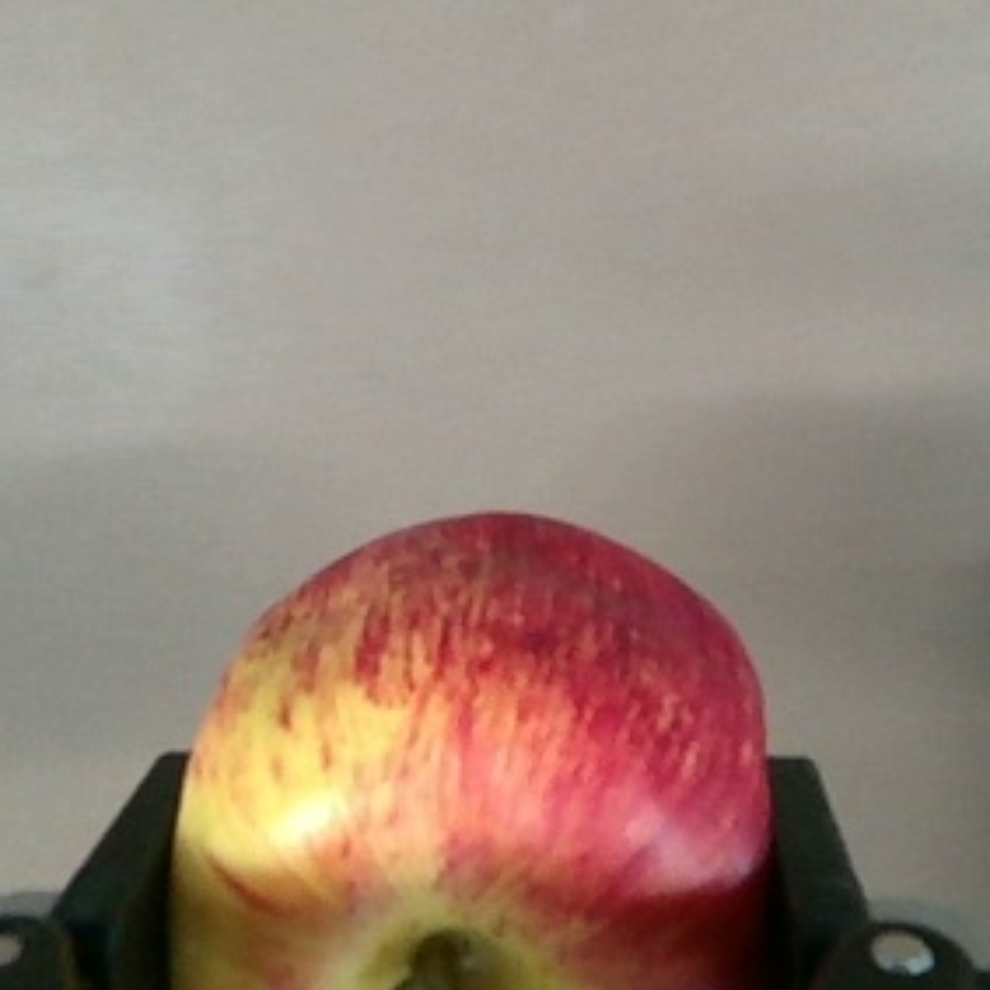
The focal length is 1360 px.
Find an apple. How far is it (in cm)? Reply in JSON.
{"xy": [474, 823], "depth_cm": 12.3}
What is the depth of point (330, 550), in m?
0.328
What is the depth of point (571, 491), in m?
0.327
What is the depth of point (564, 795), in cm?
12.4
